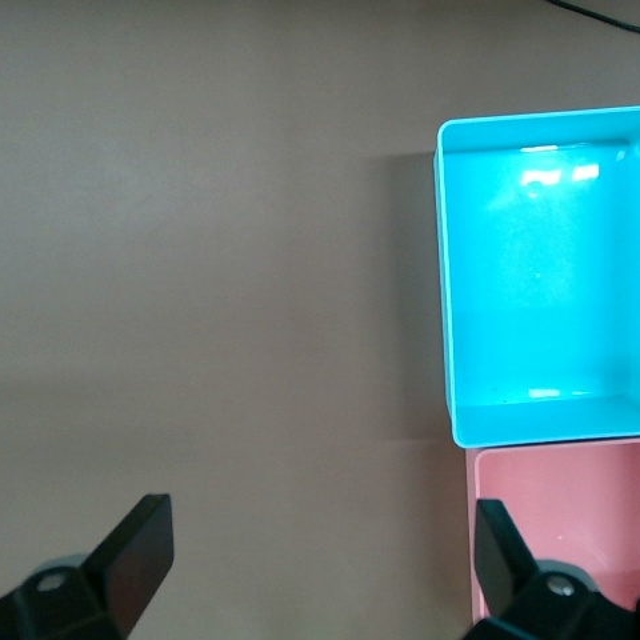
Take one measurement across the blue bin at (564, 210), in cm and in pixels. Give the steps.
Actual span ~ 32.4 cm
Edges: (562, 112), (579, 437)
Apparent span = sqrt((579 - 562)**2 + (437 - 112)**2) = 325 px
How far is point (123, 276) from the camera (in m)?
0.600
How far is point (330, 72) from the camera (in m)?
0.569
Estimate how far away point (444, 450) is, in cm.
62.4
